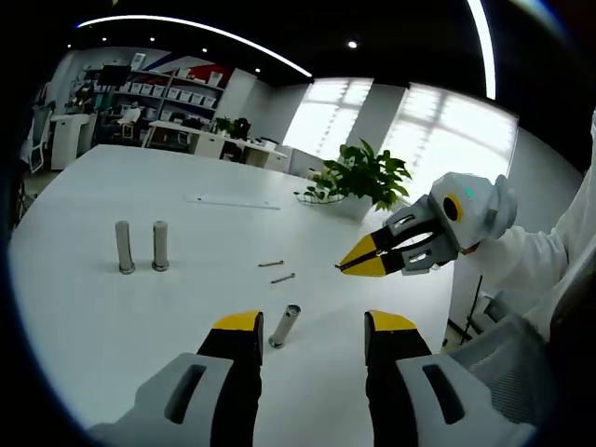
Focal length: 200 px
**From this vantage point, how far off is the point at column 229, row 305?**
about 0.7 feet

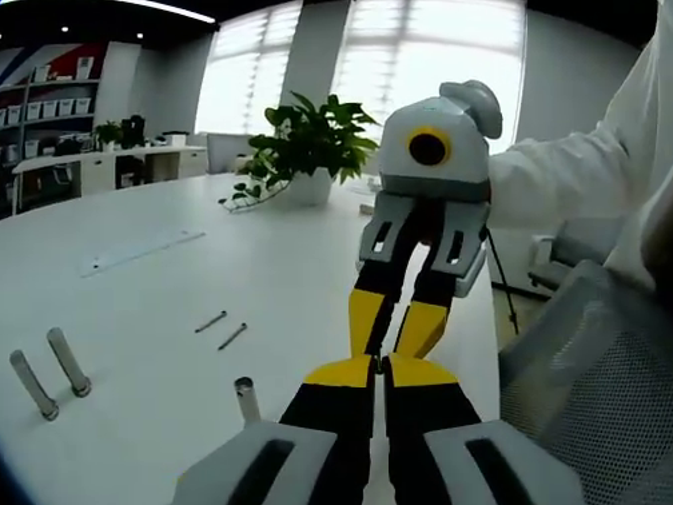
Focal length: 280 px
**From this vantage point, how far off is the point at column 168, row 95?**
about 12.6 feet

